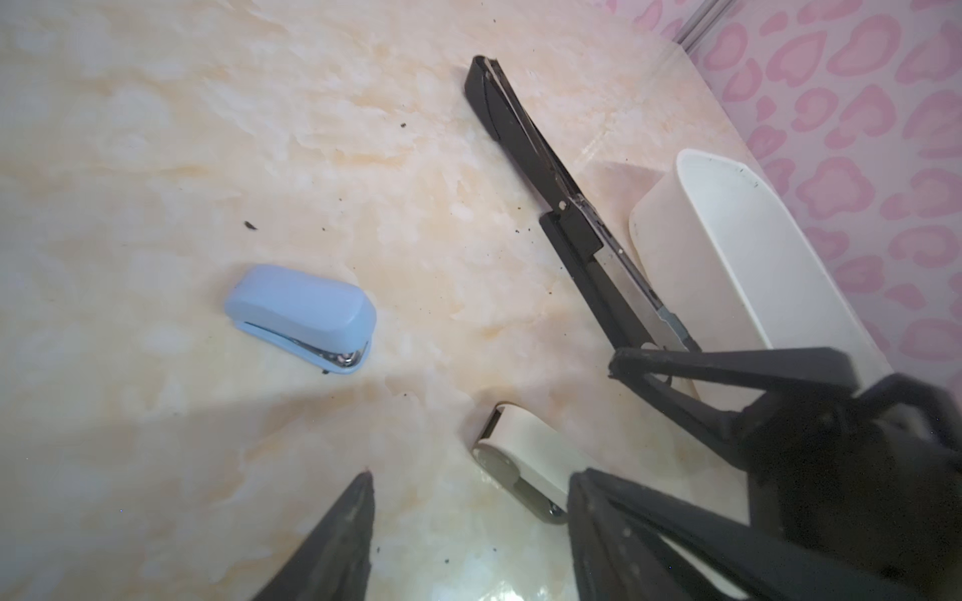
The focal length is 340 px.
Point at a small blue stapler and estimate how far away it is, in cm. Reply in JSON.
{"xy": [315, 316], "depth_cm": 13.5}
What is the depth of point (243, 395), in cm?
14.5
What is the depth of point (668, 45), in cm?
62.6
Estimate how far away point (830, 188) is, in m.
0.535
